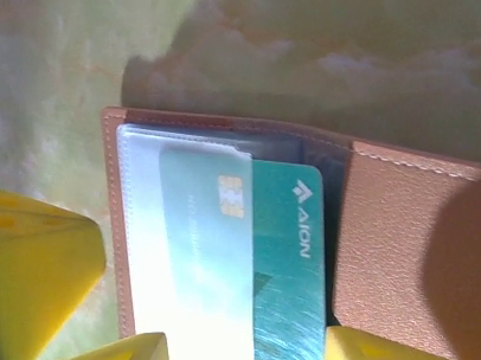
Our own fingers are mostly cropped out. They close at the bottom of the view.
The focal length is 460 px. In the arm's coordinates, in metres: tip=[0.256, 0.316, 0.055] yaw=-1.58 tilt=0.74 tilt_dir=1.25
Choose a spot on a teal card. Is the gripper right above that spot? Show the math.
Teal card: at (288, 300)
Spot straight below the gripper: (313, 303)
Gap right in the picture ≈ -0.007 m
Gap up in the picture ≈ -0.002 m
Picture right, in the arm's axes = (cos(yaw), sin(yaw)) = (cos(-1.58), sin(-1.58)) = (-0.009, -1.000)
Picture up, in the arm's axes = (-sin(yaw), cos(yaw)) = (1.000, -0.009)
Move = gap right × picture right + gap up × picture up = -0.007 × (-0.009, -1.000) + (-0.002) × (1.000, -0.009) = (-0.002, 0.007) m
Target = tip + move = (0.256, 0.316) + (-0.002, 0.007) = (0.254, 0.323) m
Distance to move = √((-0.002)² + 0.007²) = 0.007 m
Lined up (within 0.02 m)? 0.007 < 0.02, so yes
